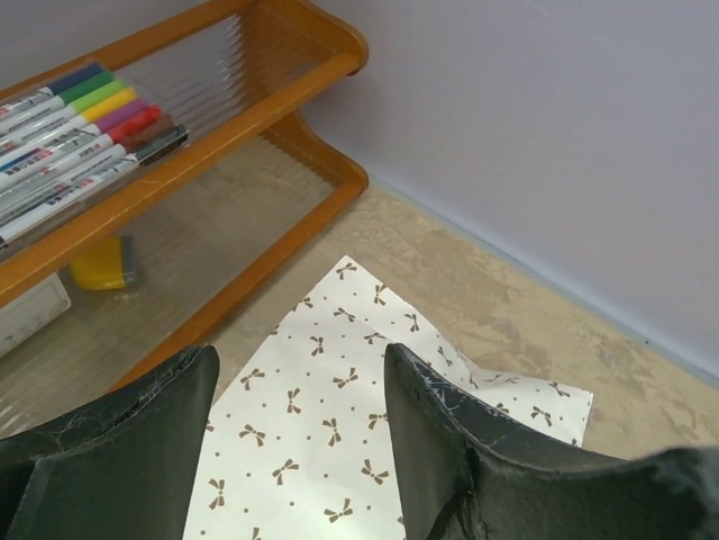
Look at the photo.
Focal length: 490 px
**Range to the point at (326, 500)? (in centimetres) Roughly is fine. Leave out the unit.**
30

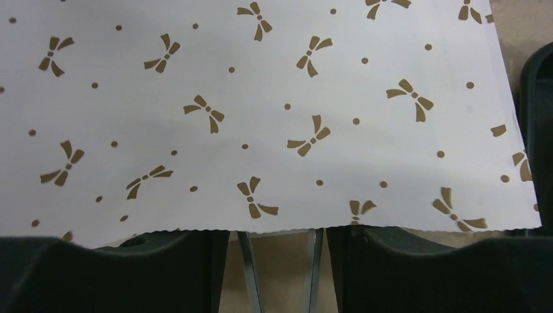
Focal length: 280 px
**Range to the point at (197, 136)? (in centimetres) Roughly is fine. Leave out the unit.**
13

